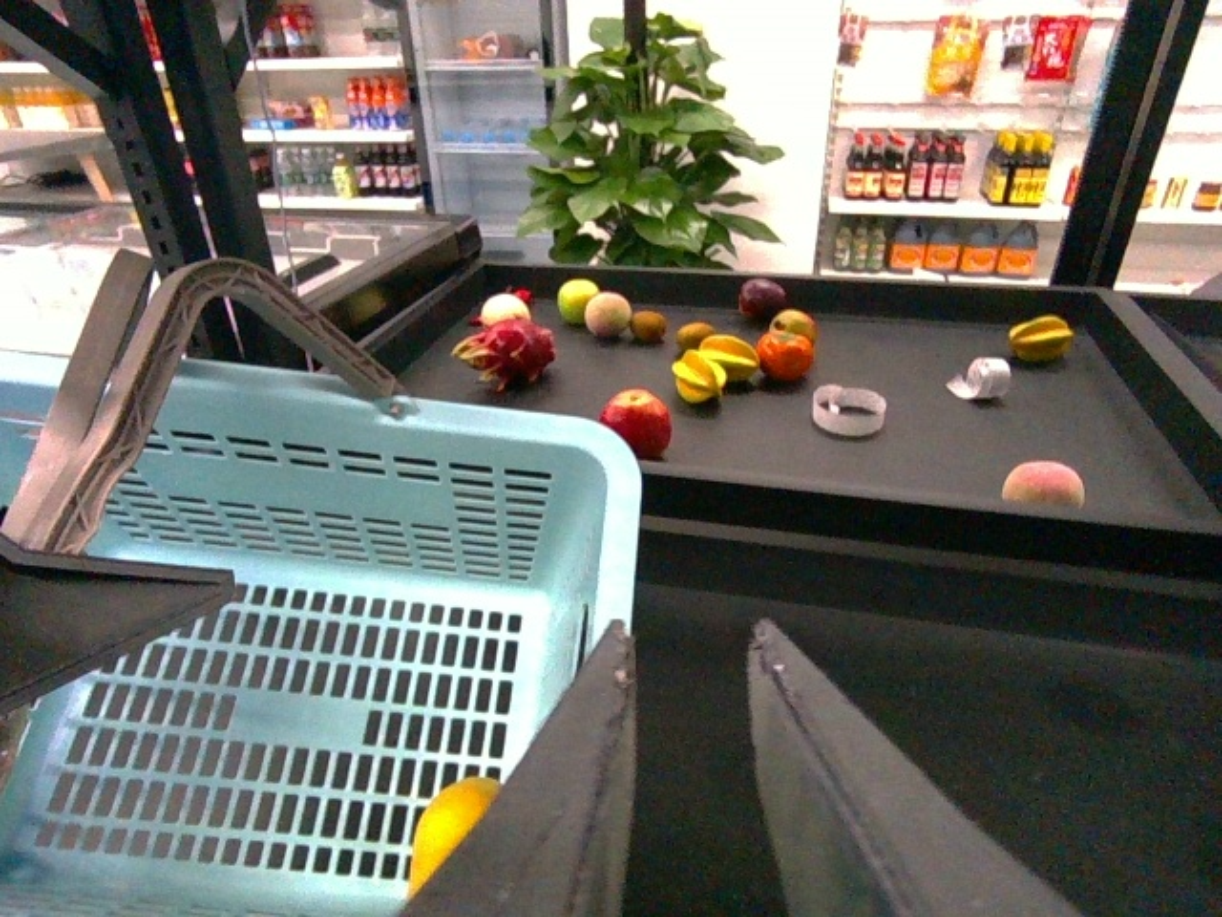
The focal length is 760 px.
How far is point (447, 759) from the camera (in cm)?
47.4
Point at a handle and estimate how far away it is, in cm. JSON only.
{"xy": [107, 402], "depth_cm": 25.0}
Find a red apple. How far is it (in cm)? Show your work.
Location: (638, 415)
Edges: (614, 395), (666, 445)
Size in pixels = sqrt((666 - 614)^2 + (445 - 395)^2) = 72 px
Actual size ≈ 9.3 cm
Depth = focal length * actual size / size in pixels = 760 * 9.3 / 72 = 98.2 cm
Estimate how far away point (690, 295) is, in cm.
144.9
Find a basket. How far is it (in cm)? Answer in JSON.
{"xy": [430, 554], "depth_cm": 48.2}
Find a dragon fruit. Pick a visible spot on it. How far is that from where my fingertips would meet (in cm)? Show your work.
Where the fingertips would meet: pixel (671, 638), depth ≈ 10.0 cm
Dragon fruit: pixel (510, 352), depth ≈ 113.5 cm
Forward = object depth - fingertip depth = 113.5 - 10.0 = 103.5 cm
Right of the fingertips ≈ -15.8 cm
Down from the fingertips ≈ -19.5 cm
Total distance = sqrt(forward^2 + right^2 + down^2) = sqrt(103.5^2 + (-15.8)^2 + (-19.5)^2) = 106.5 cm
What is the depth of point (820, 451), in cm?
99.5
